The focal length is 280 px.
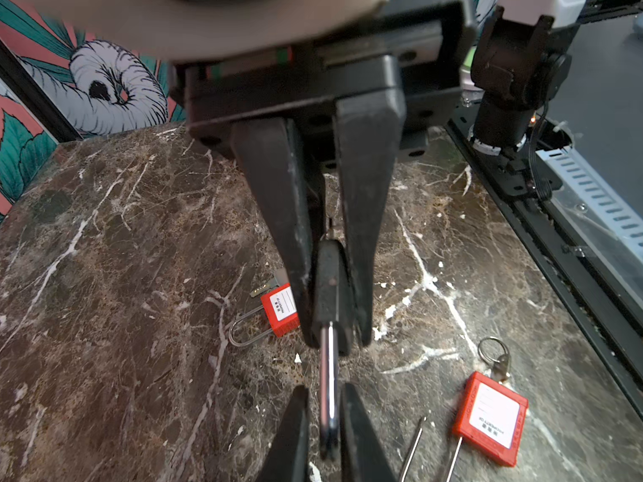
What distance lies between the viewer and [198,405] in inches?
10.14

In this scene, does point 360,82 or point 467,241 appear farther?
point 467,241

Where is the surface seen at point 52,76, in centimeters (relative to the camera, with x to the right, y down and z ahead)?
(-51.7, -29.7, 54.1)

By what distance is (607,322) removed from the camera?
0.253 meters

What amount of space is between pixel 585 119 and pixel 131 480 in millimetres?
661

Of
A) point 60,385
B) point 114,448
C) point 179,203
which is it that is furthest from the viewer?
point 179,203

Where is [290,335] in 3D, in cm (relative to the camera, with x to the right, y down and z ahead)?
(-3.1, 8.8, 28.4)

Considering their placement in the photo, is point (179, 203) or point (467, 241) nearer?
point (467, 241)

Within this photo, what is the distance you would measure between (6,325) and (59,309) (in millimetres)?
60

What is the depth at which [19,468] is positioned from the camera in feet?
0.807

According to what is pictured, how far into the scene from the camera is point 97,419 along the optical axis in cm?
26.1

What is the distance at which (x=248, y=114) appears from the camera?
0.284 ft

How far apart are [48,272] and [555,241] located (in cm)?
61.2

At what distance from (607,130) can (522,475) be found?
0.433m

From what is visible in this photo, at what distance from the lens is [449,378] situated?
0.804 feet

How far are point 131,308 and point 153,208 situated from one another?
153mm

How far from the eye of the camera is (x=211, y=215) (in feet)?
1.297

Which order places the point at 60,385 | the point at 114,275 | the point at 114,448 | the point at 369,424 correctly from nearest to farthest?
the point at 369,424, the point at 114,448, the point at 60,385, the point at 114,275

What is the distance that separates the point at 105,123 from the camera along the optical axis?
24.33 inches

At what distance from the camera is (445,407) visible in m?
0.233

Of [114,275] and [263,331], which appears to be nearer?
[263,331]

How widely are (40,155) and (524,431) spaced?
848 millimetres

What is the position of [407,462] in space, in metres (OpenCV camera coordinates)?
(0.065, 0.155, 0.214)
